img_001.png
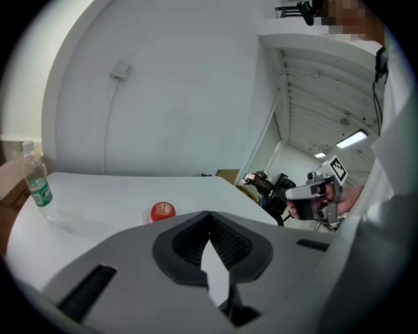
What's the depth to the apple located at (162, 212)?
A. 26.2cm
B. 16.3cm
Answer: A
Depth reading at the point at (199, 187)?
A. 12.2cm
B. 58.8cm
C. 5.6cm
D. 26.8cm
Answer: B
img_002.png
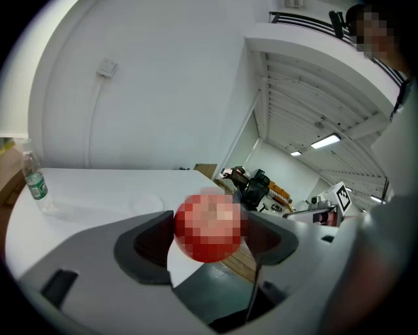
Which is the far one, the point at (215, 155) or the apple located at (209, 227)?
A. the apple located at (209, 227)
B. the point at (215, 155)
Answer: B
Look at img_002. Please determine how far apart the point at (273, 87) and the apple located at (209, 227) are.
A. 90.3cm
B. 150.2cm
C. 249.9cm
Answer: C
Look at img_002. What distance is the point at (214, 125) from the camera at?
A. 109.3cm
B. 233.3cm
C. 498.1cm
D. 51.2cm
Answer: A
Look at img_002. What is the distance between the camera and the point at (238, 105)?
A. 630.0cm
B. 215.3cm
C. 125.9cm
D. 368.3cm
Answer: C
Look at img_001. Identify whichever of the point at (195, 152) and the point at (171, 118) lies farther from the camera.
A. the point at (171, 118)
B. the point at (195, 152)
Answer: B
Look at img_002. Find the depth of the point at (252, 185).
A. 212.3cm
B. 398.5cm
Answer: A
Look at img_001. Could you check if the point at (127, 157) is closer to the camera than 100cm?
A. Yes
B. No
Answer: A
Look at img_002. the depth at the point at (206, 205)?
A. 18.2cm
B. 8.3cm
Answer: B
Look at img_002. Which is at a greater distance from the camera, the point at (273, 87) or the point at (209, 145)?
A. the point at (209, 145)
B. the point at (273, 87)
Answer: B
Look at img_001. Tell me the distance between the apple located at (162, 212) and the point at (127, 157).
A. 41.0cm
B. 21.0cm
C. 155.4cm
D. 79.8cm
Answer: A
